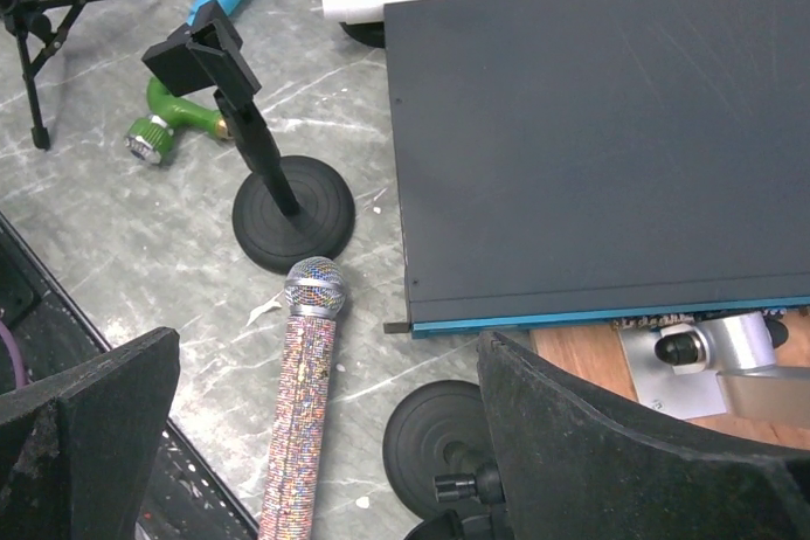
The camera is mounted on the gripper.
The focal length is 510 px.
[request] quick check: the glitter mic left or right of the tool tip
[reply] left
